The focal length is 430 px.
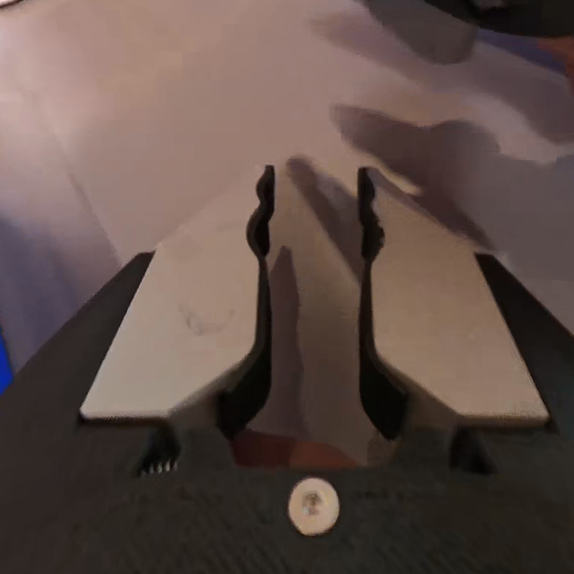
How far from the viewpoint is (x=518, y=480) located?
0.195 feet

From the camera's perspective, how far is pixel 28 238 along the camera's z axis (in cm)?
21.1

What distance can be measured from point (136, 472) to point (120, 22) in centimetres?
27.4

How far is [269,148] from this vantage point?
0.196 meters

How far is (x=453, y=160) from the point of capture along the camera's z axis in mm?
174

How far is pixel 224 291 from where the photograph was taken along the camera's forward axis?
0.285 ft

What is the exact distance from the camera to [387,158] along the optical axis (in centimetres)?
18.1

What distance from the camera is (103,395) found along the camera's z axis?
0.072 metres

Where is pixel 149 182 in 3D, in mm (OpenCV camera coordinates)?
(-66, -53, 205)

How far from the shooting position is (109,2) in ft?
0.830

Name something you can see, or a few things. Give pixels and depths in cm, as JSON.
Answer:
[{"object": "grey table", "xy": [139, 85], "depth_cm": 22.6}]

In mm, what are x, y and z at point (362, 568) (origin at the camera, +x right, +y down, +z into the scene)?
(8, 28, 51)
